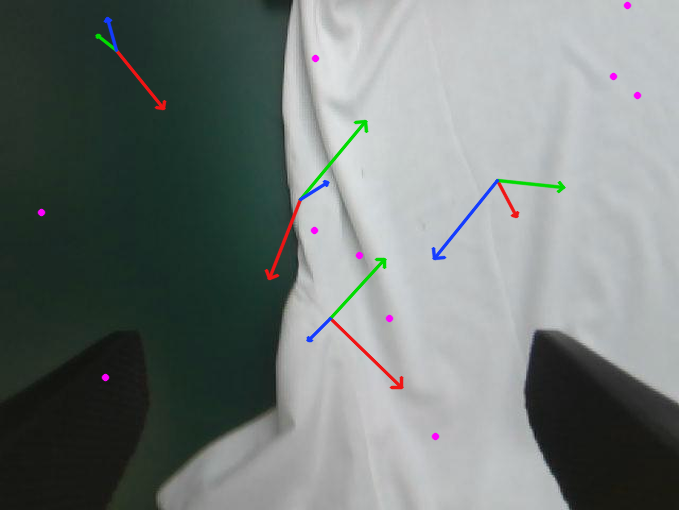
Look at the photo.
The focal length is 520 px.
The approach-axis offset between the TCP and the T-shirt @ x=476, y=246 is 20.7 centimetres.
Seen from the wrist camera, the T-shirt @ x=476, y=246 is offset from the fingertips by 9.1 centimetres right.
